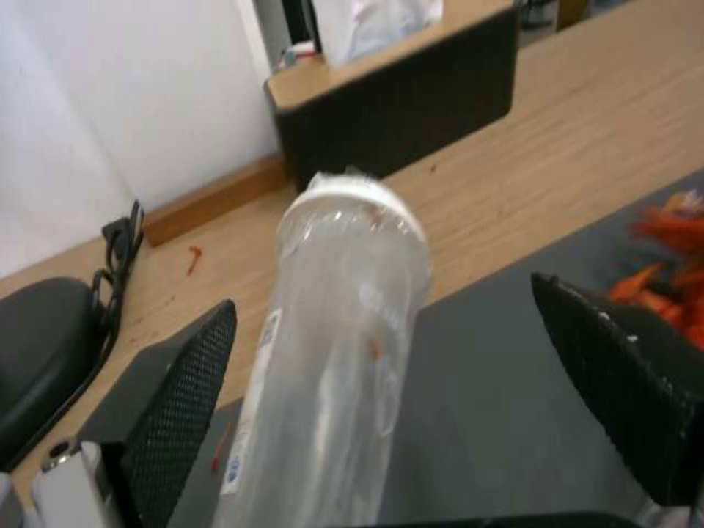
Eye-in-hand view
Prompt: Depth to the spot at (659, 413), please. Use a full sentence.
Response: The depth of the spot at (659, 413) is 7.1 centimeters.

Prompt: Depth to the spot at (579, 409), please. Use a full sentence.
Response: The depth of the spot at (579, 409) is 18.7 centimeters.

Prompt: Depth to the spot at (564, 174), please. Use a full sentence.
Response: The depth of the spot at (564, 174) is 30.2 centimeters.

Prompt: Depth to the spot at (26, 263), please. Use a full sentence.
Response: The depth of the spot at (26, 263) is 40.6 centimeters.

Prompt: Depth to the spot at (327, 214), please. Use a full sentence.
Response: The depth of the spot at (327, 214) is 19.5 centimeters.

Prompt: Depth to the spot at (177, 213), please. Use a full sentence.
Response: The depth of the spot at (177, 213) is 37.4 centimeters.

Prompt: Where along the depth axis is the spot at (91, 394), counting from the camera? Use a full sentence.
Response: The spot at (91, 394) is at a depth of 28.7 centimeters.

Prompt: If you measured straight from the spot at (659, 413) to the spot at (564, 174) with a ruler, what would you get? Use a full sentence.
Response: Going straight from the spot at (659, 413) to the spot at (564, 174) covers 27.2 centimeters.

